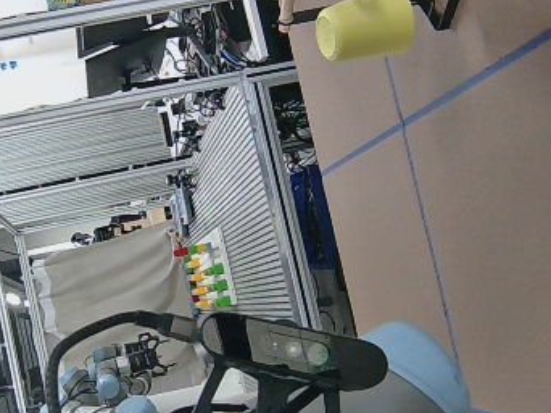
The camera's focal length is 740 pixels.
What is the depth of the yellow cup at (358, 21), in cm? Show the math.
Actual span ≈ 9.9 cm
Edge pixels: (317, 28), (413, 14)
Span in pixels = √((413 - 317)² + (28 - 14)²) = 97 px
Distance from the camera = focal length · actual span / span in pixels = 740 · 9.9 / 97 = 75.5 cm
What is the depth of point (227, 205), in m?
2.635
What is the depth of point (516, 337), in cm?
86.0
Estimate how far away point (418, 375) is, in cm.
41.7
